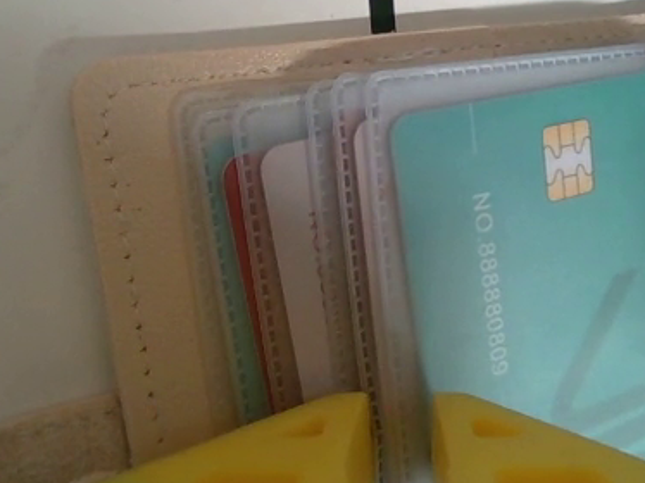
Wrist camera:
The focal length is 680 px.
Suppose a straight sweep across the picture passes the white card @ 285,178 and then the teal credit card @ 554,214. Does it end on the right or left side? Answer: Right.
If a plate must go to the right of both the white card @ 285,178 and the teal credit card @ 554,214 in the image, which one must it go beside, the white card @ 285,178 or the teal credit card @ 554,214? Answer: The teal credit card.
